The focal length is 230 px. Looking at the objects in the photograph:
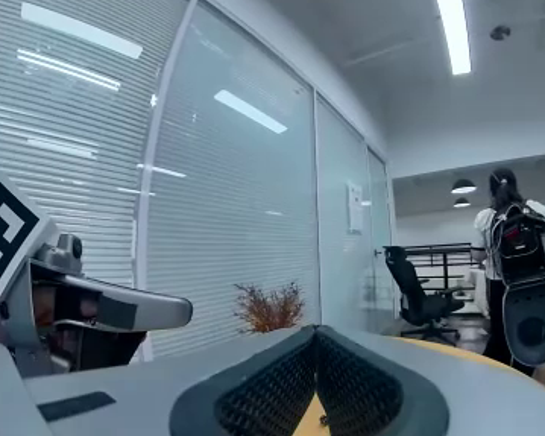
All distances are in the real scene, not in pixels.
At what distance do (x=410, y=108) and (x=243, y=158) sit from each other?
3.226m

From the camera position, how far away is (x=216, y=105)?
40.54 inches

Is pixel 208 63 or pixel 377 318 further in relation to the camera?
pixel 377 318

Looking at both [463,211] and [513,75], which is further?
[463,211]

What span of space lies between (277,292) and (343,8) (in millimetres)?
2783

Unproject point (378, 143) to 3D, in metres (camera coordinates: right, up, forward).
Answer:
(1.408, 1.023, 2.785)

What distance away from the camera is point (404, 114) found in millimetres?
3018

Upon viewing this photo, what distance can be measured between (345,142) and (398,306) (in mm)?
2490

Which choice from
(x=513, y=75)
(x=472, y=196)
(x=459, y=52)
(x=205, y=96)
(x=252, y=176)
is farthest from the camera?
(x=472, y=196)

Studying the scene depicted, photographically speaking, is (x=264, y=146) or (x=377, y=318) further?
(x=377, y=318)

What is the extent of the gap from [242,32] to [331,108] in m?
1.036

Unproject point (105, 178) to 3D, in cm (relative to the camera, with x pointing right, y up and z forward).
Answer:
(-55.9, 12.7, 70.1)

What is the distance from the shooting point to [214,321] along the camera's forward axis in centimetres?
91.5

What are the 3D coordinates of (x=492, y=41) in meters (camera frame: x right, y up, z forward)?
(2.617, 2.274, 1.600)

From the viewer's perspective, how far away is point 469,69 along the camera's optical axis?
59.19 inches

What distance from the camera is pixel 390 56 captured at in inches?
92.64

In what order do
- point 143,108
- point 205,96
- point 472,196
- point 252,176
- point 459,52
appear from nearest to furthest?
point 143,108 < point 205,96 < point 252,176 < point 459,52 < point 472,196

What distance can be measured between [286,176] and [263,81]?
601 millimetres

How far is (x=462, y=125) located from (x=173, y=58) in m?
3.527

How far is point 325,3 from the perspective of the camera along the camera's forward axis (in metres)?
1.815

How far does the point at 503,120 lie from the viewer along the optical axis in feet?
6.598

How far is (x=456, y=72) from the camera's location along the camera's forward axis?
162.7cm

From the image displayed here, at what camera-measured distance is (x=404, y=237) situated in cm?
544.2
